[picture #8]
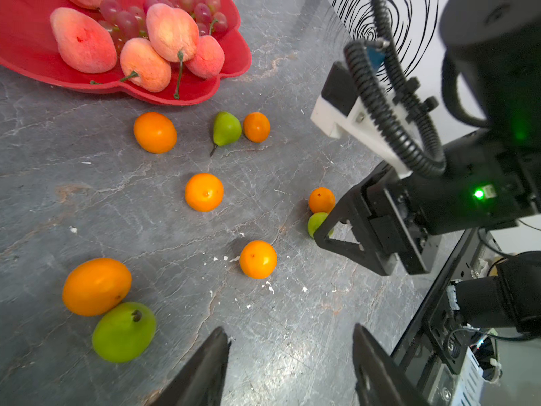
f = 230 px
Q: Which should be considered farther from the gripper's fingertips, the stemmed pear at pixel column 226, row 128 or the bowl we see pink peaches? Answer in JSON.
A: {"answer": "bowl we see pink peaches"}
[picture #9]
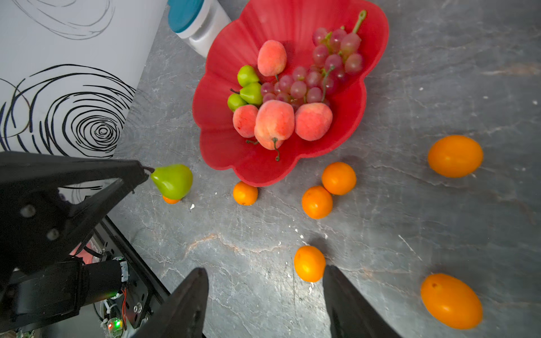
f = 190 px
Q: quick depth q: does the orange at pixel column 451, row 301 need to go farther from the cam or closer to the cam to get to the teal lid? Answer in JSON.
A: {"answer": "farther"}
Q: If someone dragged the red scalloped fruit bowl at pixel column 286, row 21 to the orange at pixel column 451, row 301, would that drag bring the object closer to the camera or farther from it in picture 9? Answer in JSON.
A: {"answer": "closer"}
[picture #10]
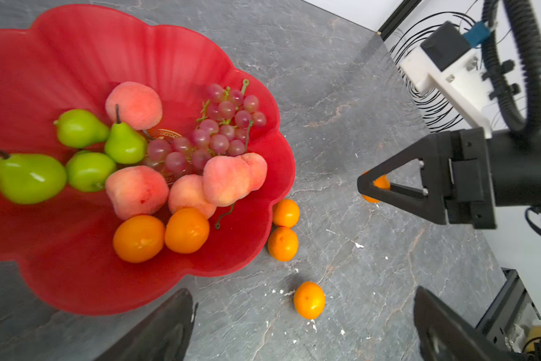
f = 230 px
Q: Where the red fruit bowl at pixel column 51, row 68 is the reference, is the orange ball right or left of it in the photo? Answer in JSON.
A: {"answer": "right"}
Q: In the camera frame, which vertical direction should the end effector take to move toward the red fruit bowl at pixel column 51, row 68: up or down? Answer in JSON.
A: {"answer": "up"}
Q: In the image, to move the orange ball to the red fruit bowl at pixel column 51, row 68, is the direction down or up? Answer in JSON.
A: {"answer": "up"}
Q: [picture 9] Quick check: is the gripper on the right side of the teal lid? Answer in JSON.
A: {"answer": true}
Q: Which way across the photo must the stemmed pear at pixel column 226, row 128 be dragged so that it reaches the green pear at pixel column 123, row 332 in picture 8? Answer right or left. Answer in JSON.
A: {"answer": "left"}
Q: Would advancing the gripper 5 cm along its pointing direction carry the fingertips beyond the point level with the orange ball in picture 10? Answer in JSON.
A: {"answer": false}
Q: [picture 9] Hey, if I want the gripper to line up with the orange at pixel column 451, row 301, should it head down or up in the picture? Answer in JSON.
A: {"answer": "down"}
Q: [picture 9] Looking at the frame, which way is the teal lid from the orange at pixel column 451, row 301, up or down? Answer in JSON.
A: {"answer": "up"}
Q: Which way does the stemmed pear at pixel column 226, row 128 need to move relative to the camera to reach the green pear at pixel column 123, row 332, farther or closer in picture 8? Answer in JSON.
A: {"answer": "closer"}
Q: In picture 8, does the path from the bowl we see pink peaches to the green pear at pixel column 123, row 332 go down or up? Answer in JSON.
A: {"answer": "down"}
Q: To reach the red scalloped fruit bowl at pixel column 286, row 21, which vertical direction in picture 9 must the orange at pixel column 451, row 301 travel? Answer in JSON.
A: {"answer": "up"}
